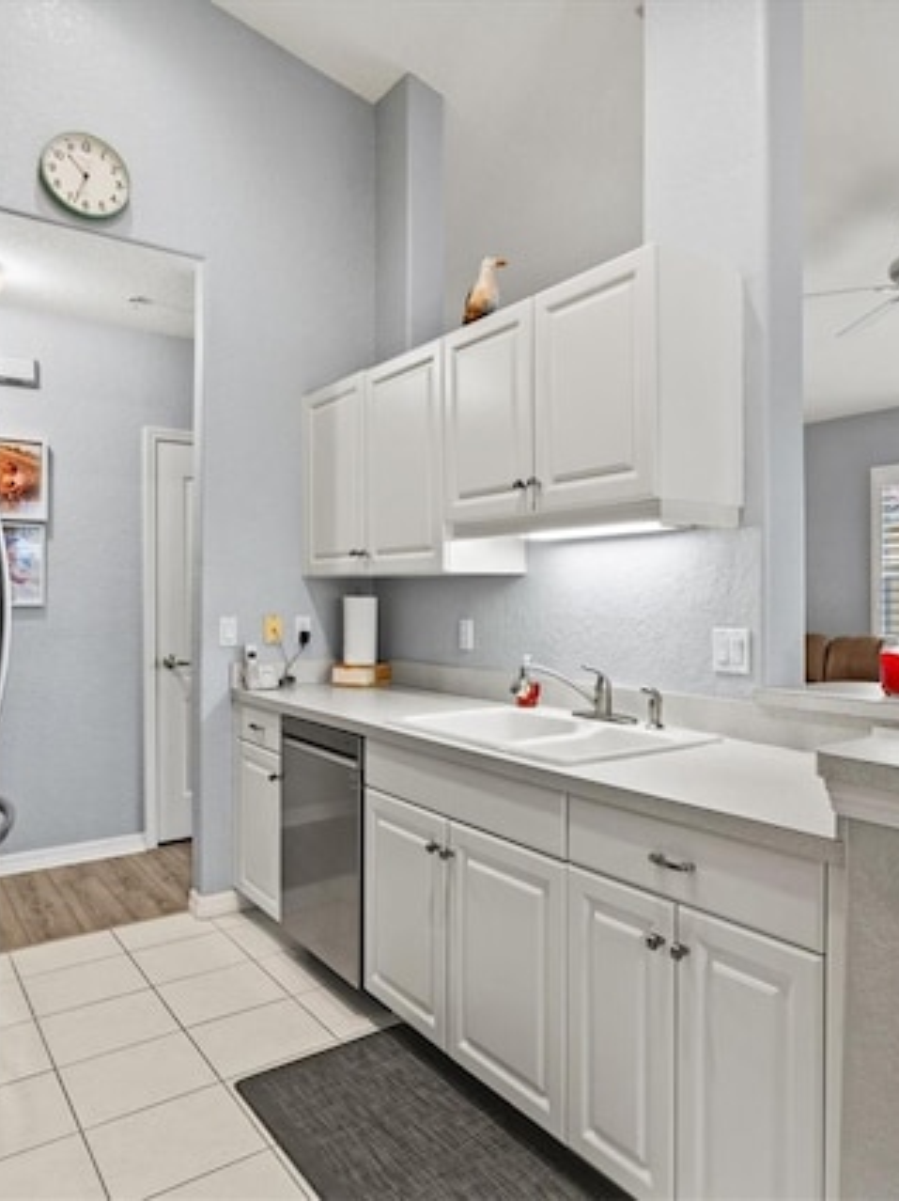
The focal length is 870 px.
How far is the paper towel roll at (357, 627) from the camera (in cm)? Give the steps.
Endpoints: (360, 595), (360, 667)
True size ≈ 29.7 cm
Size in pixels = 667 - 595 = 72 px
Distance = focal length × true size / size in pixels = 870 × 29.7 / 72 = 358.9 cm
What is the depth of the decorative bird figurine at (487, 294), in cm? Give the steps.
Endpoints: (495, 255), (472, 323)
True size ≈ 23.3 cm
Size in pixels = √((495 - 472)² + (323 - 255)²) = 72 px
Distance = focal length × true size / size in pixels = 870 × 23.3 / 72 = 281.5 cm
